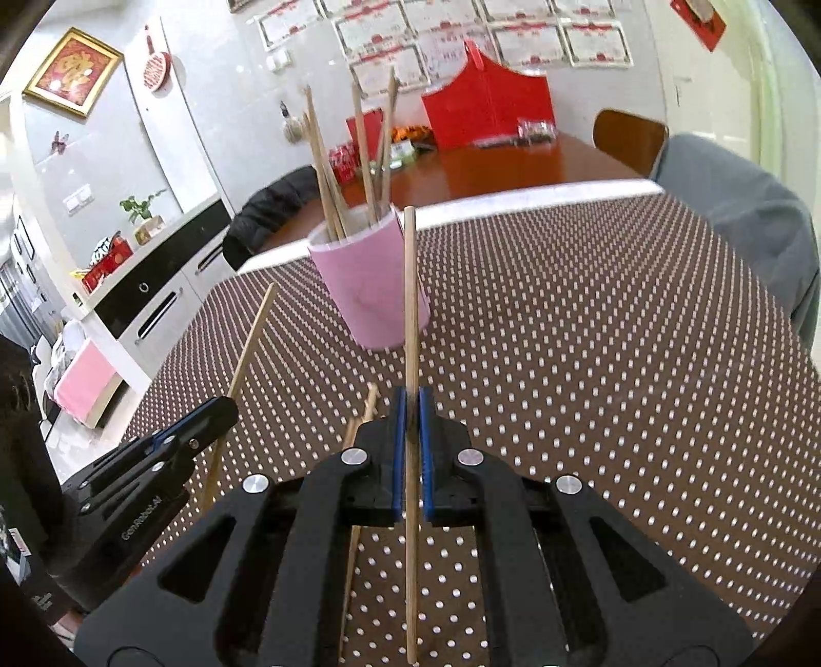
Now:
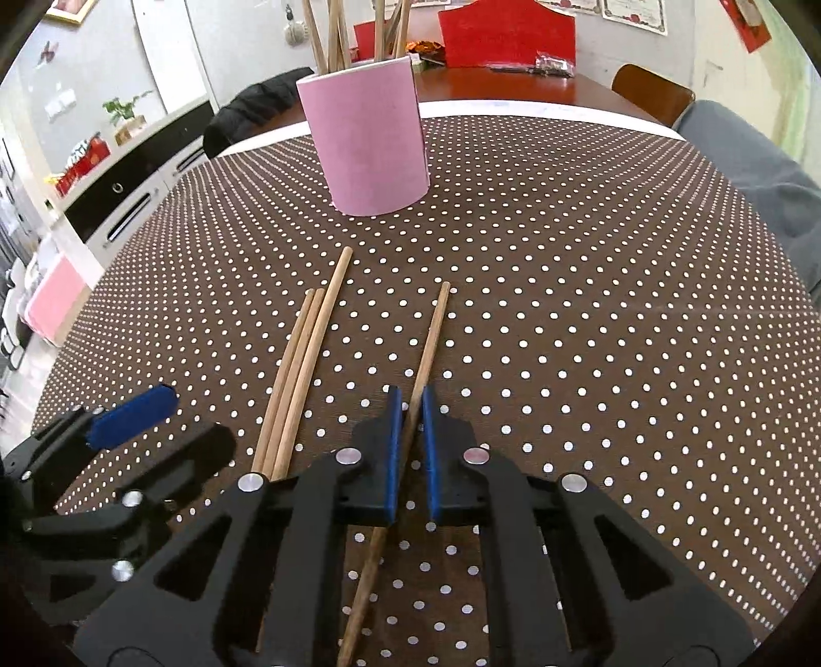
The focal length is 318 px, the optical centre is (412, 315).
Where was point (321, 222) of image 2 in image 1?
[345, 356]
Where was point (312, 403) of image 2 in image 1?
hidden
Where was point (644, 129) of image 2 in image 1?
[622, 193]
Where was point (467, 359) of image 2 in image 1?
hidden
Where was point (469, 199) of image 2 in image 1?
[463, 325]
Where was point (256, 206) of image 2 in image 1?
[286, 333]
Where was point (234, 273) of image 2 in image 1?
[280, 402]
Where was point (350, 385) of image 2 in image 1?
hidden
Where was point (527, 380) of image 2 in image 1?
hidden
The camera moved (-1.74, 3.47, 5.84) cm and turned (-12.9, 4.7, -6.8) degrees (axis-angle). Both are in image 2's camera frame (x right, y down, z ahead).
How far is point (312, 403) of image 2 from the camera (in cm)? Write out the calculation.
In image 1: hidden, so can't triangulate
Depth by eye ≈ 13.7 cm
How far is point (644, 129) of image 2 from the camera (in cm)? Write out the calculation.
In image 1: (622, 193)
Lens distortion: too large to triangulate
Depth by eye ≈ 31.0 cm
